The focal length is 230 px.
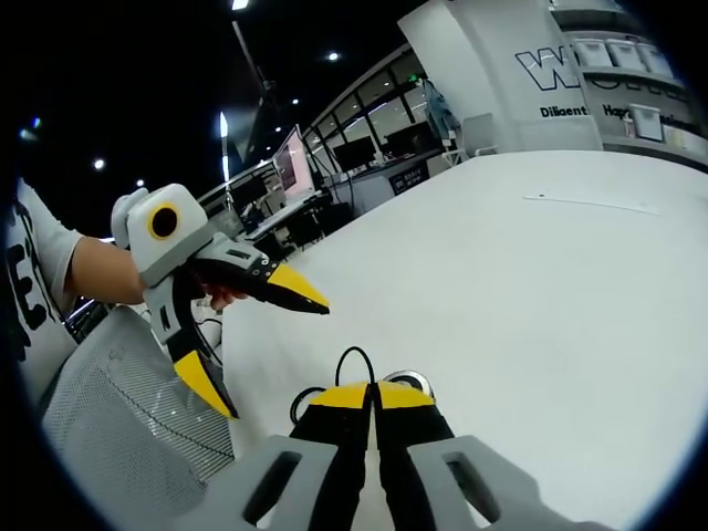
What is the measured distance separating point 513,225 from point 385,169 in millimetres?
1827

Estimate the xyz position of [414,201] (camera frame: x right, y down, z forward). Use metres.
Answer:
(0.137, -0.194, 0.612)

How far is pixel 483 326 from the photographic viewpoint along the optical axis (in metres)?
0.180

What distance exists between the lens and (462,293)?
0.228m

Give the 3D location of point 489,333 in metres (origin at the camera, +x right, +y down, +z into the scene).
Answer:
(0.104, 0.050, 0.171)

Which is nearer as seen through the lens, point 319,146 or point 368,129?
point 368,129

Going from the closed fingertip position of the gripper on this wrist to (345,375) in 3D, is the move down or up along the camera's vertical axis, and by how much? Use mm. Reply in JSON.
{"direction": "down", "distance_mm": 32}

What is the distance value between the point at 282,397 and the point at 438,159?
2.394 meters

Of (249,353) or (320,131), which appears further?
(320,131)

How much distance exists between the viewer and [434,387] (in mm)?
154

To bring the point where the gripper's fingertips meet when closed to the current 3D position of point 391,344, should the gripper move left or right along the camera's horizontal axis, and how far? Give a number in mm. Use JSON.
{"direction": "right", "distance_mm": 21}

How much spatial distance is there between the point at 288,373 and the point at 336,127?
190.14 inches

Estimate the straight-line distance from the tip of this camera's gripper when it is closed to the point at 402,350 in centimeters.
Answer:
8.2

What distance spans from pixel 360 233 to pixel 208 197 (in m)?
4.994

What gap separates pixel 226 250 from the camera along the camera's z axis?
0.174 m

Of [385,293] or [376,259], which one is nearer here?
[385,293]

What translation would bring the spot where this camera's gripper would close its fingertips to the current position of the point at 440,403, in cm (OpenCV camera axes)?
(5.0, 3.0, 1.5)

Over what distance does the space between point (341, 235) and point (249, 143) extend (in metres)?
0.521

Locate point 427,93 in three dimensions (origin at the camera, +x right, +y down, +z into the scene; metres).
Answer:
(0.625, -1.767, 1.756)

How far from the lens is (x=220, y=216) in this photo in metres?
4.036

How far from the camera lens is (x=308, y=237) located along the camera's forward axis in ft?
10.755

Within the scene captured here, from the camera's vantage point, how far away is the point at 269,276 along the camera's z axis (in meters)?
0.160

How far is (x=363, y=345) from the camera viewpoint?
0.741ft

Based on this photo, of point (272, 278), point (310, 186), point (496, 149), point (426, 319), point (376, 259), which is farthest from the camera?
point (496, 149)

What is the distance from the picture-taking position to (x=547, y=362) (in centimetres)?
12.1

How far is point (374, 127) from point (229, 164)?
9.522ft

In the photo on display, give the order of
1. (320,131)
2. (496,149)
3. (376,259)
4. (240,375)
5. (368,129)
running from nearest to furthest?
(240,375) → (376,259) → (496,149) → (368,129) → (320,131)
